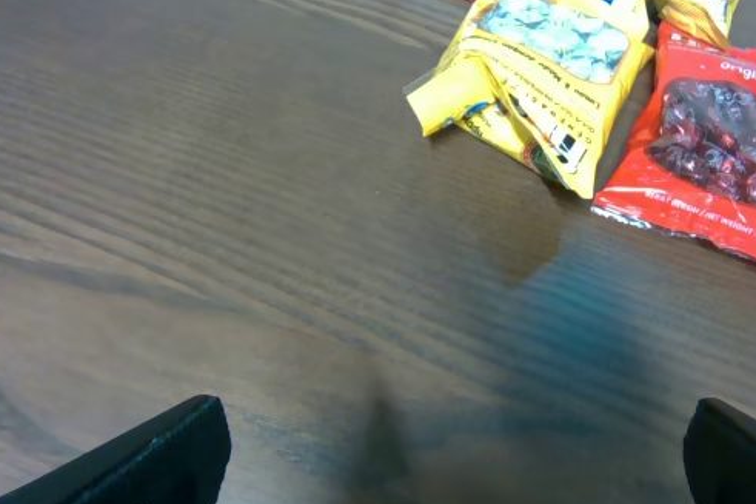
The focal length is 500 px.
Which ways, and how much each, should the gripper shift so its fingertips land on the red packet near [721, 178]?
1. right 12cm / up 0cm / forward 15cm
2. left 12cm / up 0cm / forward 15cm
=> 1
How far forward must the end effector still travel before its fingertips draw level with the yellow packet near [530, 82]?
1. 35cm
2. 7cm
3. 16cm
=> 3
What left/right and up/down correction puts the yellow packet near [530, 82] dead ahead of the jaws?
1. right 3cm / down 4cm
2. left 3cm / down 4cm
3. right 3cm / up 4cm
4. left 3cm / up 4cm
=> 3
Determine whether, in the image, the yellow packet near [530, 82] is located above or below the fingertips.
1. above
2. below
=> 1
